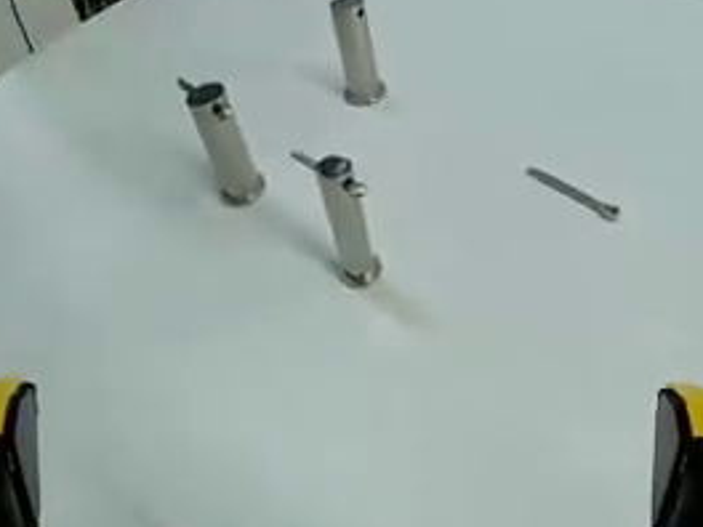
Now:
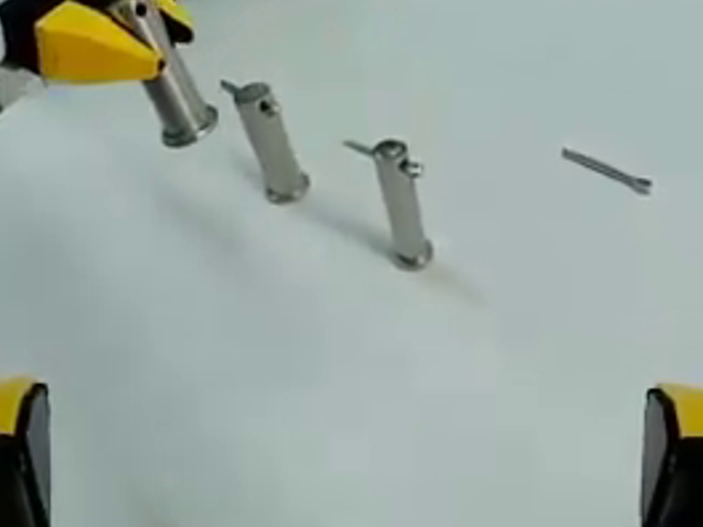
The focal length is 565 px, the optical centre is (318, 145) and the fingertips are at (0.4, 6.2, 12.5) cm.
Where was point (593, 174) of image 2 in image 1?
[558, 195]
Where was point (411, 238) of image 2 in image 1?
[358, 255]
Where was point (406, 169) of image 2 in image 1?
[349, 187]
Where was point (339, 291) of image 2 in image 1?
[288, 303]
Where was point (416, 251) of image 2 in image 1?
[363, 268]
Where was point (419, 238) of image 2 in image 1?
[366, 255]
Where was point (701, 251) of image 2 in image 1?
[666, 285]
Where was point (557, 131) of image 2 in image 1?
[524, 147]
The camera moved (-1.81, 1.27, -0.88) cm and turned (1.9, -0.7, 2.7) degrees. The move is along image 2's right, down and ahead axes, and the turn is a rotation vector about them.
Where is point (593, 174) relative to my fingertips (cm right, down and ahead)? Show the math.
Match in image 1: (558, 195)
Lens distortion: large, but it has little effect on this depth
Corrected for the turn = (558, 195) rotated by (-1.9, 0.7, -2.7) degrees = (570, 203)
Shift in y = 203 − 174 = 29 px
Pixels from centre = 203 − 145 = 58 px
Depth = (focal length × move down − pixels from centre × move ahead) ÷ shift = (565 × 1.27 − 58 × (-0.88)) ÷ 29 = (717.55 − (-51.04)) ÷ 29 = 768.59 ÷ 29 = 26.5 cm
Right of the camera ≈ 14.0 cm
Down from the camera ≈ 1.5 cm
From the fingertips = (right, down, depth) − fingertips = (14.0, 1.5, 26.5) − (0.4, 6.2, 12.5) = (13.6, -4.7, 14.0) cm
Would closing now pinch that exact spot? no
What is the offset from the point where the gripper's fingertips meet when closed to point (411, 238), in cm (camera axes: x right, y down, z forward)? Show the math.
Match in image 1: (358, 255)
Lens distortion: small
Corrected for the turn = (358, 255) rotated by (-1.9, 0.7, -2.7) degrees = (371, 273)
Shift in x = 371 − 411 = -40 px
Pixels from centre = 371 − 318 = 53 px
Depth = (focal length × move right − pixels from centre × move ahead) ÷ shift = (565 × (-1.81) − 53 × (-0.88)) ÷ (-40) = (-1022.65 − (-46.64)) ÷ (-40) = -976.01 ÷ (-40) = 24.4 cm
Right of the camera = (x − centre x) × depth ÷ focal length = (411 − 318) × 24.4 ÷ 565 = 4.0 cm
Down from the camera = (y − centre y) × depth ÷ focal length = (238 − 145) × 24.4 ÷ 565 = 4.0 cm
From the fingertips = (right, down, depth) − fingertips = (4.0, 4.0, 24.4) − (0.4, 6.2, 12.5) = (3.6, -2.2, 11.9) cm
Would closing now pinch that exact spot? no
